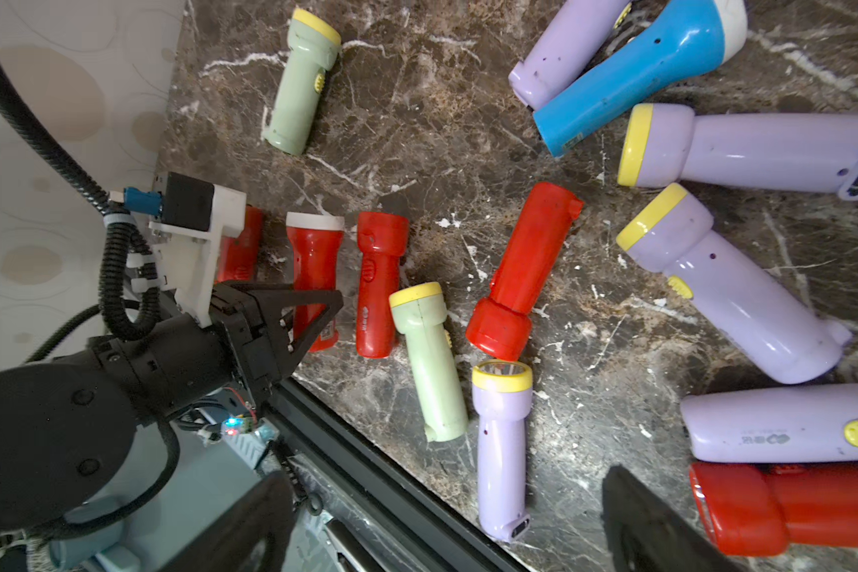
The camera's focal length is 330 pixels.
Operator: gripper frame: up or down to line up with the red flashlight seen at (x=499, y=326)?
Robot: It's down.
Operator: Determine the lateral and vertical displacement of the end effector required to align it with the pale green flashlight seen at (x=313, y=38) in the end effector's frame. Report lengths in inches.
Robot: It's 5.1 inches left and 5.9 inches up.
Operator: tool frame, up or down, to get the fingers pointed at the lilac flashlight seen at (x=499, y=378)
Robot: It's down.
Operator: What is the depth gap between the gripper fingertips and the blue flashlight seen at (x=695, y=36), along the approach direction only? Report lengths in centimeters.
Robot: 16.5 centimeters more.
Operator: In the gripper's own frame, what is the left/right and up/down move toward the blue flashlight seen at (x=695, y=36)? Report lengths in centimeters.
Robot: You'd move 13.7 centimeters right and 12.6 centimeters up.
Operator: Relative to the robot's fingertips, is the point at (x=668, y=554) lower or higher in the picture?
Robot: In the picture, the point at (x=668, y=554) appears lower than the robot's fingertips.
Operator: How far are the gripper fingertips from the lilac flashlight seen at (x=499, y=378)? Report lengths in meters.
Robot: 0.146 meters away.
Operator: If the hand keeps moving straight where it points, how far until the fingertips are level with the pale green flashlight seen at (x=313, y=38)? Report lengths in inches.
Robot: About 12.6 inches, forward only.
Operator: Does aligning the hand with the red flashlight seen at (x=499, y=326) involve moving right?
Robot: Yes
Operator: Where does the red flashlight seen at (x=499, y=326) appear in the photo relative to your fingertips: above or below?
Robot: The red flashlight seen at (x=499, y=326) appears above the fingertips in the photo.
